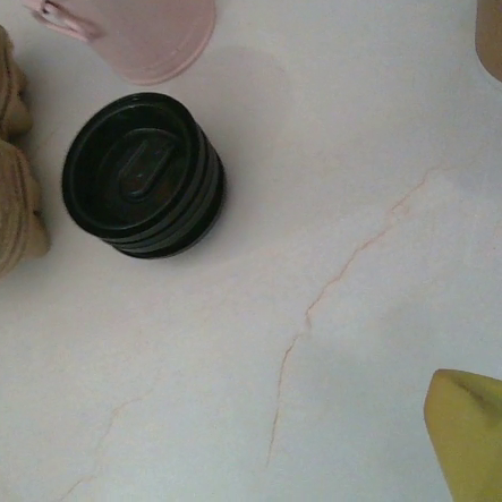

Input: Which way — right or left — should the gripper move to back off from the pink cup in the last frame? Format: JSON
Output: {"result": "right"}
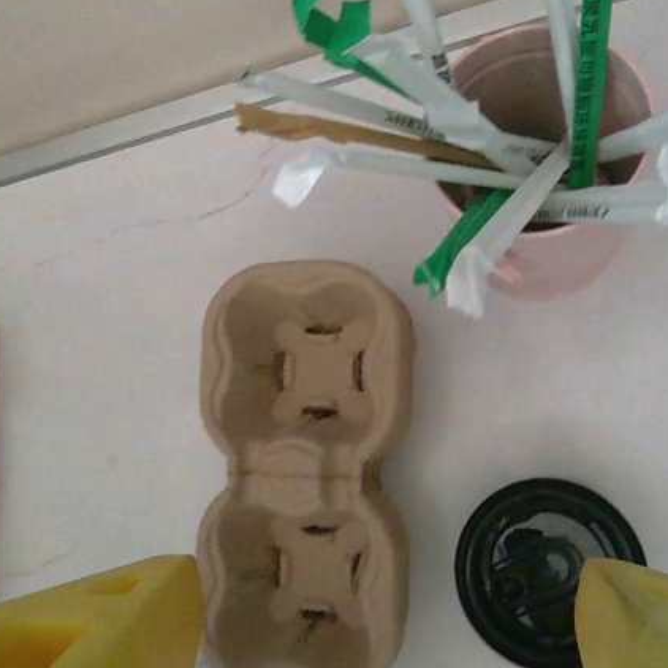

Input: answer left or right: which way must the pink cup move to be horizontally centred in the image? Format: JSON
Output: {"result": "left"}
